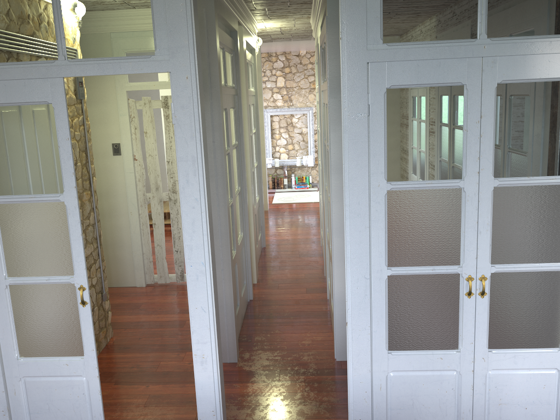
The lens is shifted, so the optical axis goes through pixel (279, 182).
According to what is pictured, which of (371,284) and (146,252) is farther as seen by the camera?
(146,252)

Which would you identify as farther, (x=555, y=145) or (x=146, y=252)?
(x=146, y=252)

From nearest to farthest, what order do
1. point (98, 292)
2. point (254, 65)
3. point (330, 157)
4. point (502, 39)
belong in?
point (502, 39), point (330, 157), point (98, 292), point (254, 65)

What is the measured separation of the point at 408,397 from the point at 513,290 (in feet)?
2.53

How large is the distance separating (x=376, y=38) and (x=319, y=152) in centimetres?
417

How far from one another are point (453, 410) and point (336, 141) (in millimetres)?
1833

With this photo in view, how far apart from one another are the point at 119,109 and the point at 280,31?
9.91 feet

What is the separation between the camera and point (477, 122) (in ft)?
7.37

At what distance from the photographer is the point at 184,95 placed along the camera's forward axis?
7.46 feet

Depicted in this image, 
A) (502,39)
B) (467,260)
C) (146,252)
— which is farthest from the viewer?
(146,252)

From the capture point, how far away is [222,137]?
3509 mm

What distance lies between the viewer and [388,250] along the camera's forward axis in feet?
7.84

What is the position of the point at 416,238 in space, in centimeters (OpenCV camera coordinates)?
(67, 27, 237)

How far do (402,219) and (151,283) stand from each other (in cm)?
389

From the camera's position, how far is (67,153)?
93.0 inches

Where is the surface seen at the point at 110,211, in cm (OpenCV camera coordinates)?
(-188, 31, 536)

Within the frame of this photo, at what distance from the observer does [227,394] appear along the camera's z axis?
11.2 feet

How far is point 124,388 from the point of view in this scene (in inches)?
139

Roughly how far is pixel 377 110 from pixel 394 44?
305mm

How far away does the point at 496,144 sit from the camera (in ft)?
7.47

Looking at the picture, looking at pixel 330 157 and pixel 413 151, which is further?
pixel 330 157

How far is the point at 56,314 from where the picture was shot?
99.7 inches

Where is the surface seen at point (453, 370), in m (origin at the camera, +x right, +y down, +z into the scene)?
(0.89, 0.96, 2.49)
